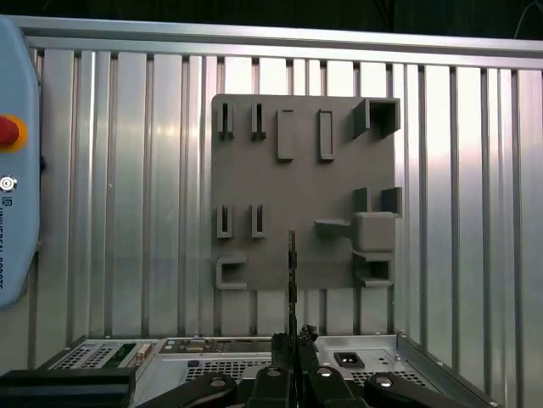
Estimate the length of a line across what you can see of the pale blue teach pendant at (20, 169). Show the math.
Actual size ≈ 26.6 cm
Opposite edges: (20, 31), (20, 295)
Size in pixels = 295 - 31 = 264 px
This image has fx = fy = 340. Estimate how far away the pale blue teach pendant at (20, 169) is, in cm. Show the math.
Distance = focal length × actual size / size in pixels = 340 × 26.6 / 264 = 34.3 cm
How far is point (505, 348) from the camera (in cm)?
39.4
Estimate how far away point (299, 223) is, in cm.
37.5
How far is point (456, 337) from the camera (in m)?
0.390
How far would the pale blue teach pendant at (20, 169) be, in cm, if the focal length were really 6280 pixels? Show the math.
Distance = focal length × actual size / size in pixels = 6280 × 26.6 / 264 = 632.8 cm
